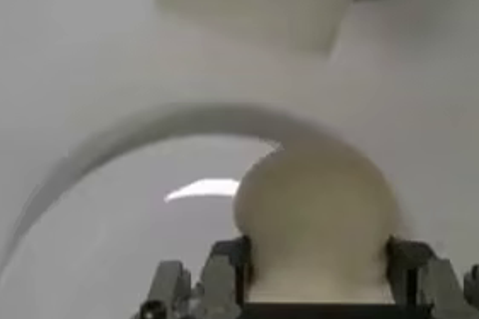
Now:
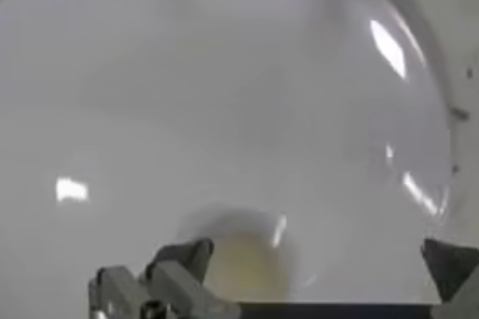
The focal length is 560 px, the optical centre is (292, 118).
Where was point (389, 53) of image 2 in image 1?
hidden
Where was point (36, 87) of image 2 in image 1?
[69, 275]
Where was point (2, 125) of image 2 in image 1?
[40, 308]
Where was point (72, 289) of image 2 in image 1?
out of view
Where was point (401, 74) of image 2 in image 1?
hidden
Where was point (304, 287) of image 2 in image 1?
out of view
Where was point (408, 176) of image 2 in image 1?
out of view
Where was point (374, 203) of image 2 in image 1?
out of view
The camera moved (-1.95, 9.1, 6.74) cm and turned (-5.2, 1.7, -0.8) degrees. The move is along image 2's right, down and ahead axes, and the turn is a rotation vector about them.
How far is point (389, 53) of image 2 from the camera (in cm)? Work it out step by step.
Match in image 1: hidden, so can't triangulate
Depth ≈ 36.6 cm
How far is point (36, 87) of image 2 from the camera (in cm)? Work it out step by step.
Match in image 1: (69, 275)
Lens distortion: small
Without the rotation = (69, 275) rotated by (5.2, -1.7, 0.8) degrees = (53, 220)
Shift in y = 220 - 87 = 133 px
Pixels from centre = 220 - 118 = 102 px
Depth = (focal length * move down - pixels from centre * move ahead) / shift = (560 * 9.1 - 102 * 6.74) / 133 = (5096 - 687.48) / 133 = 4408.52 / 133 = 33.1 cm
